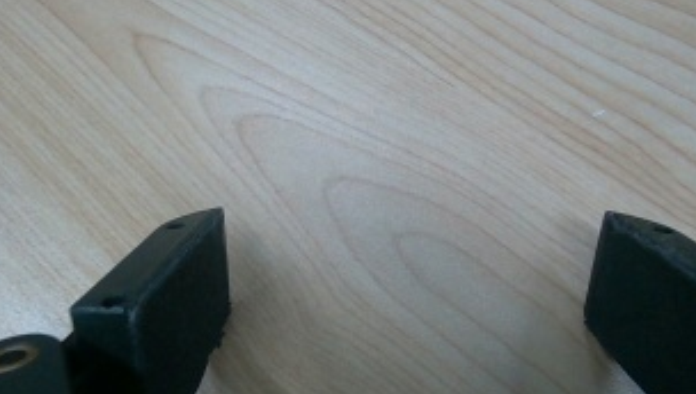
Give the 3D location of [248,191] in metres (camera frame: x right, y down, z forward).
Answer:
(-0.024, -0.001, 0.121)

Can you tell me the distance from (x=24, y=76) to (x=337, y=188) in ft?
0.313

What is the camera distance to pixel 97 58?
0.472 ft

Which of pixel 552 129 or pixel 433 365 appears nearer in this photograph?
pixel 433 365

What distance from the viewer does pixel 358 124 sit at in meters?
0.130

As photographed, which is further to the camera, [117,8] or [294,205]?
[117,8]

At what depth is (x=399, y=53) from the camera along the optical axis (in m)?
0.142

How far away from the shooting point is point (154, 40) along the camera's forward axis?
147mm

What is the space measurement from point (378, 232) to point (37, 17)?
125 mm

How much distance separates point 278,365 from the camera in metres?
0.100

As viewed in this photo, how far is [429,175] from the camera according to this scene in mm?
122

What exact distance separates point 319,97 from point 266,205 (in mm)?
35

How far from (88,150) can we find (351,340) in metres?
0.082

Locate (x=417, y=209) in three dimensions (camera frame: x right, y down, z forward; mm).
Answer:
(16, 3, 117)

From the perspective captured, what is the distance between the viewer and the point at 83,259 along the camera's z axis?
11.2 cm

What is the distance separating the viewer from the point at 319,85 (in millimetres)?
137

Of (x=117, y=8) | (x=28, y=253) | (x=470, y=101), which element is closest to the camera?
(x=28, y=253)

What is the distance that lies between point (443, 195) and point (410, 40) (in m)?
0.052

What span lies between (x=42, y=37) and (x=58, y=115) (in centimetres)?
3.2

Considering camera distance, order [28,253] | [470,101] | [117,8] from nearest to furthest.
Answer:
[28,253] → [470,101] → [117,8]

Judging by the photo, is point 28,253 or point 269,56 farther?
point 269,56

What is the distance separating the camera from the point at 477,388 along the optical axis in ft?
0.316

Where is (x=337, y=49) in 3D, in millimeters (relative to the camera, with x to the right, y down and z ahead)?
(-3, -42, 144)
